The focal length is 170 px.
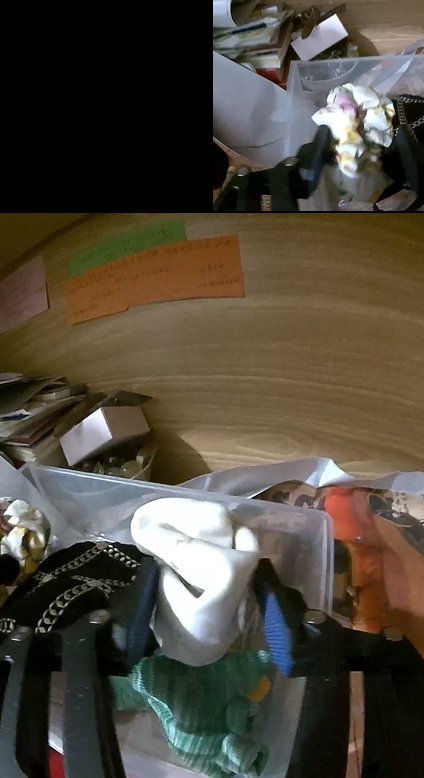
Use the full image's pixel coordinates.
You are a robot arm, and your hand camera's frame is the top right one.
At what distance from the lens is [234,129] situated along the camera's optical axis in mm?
174

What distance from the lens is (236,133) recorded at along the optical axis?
0.18 metres

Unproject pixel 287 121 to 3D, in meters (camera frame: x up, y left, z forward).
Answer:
(-0.012, 0.023, 0.125)

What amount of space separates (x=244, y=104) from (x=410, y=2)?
0.30m

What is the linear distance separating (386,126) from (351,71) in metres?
0.10

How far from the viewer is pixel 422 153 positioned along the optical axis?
0.08m

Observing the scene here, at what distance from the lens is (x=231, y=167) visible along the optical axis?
0.19m

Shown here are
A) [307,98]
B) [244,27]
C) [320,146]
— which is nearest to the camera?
[320,146]

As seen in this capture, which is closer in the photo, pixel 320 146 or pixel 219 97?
pixel 320 146

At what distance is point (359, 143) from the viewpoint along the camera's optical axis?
0.10 m

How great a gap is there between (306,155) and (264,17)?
15.7 centimetres

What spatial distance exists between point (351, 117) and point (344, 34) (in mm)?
137

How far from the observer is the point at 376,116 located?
10.9 centimetres

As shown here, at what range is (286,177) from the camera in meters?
0.08

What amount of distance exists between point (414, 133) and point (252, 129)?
0.17 m

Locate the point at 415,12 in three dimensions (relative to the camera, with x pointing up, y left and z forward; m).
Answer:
(0.169, -0.167, 0.236)

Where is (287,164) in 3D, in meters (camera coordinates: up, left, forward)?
(-0.032, 0.018, 0.087)

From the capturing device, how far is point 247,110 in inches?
7.13

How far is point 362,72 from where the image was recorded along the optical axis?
0.658 ft

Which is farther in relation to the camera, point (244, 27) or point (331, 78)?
point (331, 78)

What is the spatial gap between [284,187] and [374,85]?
0.19m

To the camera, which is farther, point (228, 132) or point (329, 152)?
point (228, 132)

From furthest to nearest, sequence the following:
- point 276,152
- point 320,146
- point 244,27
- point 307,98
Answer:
point 307,98, point 276,152, point 244,27, point 320,146
